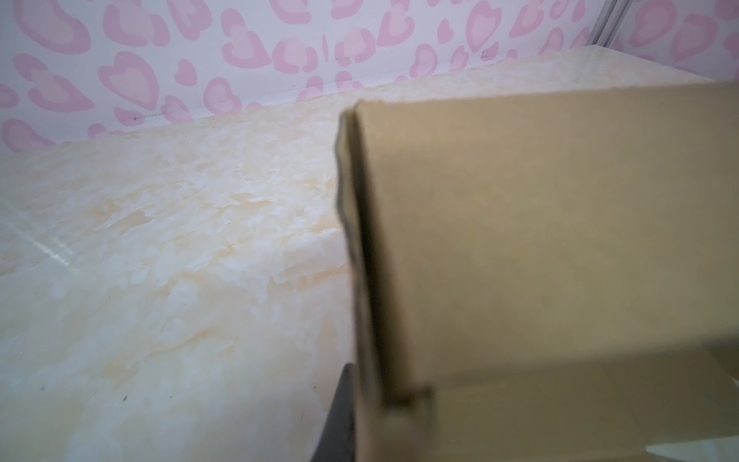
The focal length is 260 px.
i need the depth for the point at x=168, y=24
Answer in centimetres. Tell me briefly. The estimated depth of the point at x=168, y=24 from the camera is 36.8 cm.
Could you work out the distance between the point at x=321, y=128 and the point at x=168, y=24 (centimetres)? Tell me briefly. The distance separating the point at x=321, y=128 and the point at x=168, y=24 is roughly 25.5 cm.
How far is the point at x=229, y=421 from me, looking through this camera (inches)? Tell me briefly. In camera coordinates, the point at x=229, y=421 has a depth of 6.0 in.
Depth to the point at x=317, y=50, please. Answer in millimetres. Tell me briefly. Relative to the camera, the point at x=317, y=50 sits at a depth of 441 mm.
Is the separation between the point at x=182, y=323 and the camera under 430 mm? Yes
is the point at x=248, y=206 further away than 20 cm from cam Yes
